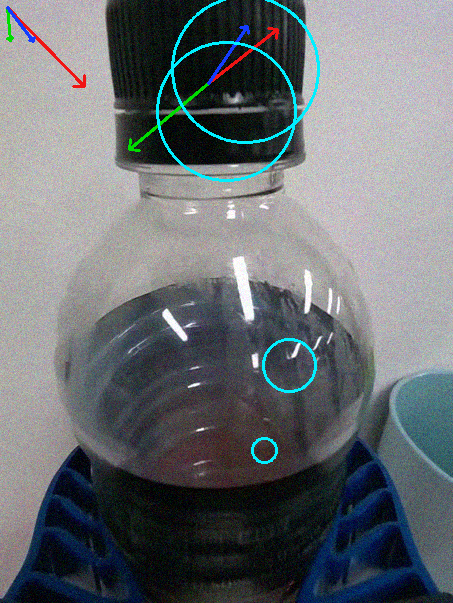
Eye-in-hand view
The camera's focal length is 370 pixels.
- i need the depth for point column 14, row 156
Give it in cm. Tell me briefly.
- Somewhere near 14.9 centimetres.
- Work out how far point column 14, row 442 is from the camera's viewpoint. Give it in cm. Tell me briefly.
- 19.9 centimetres.
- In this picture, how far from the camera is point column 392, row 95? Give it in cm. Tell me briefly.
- About 21.7 centimetres from the camera.
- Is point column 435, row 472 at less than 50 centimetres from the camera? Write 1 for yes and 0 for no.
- 1
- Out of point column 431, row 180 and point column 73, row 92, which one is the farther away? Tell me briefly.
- Point column 431, row 180, by depth.
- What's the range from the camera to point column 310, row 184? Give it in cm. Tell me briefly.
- Somewhere near 21.6 centimetres.
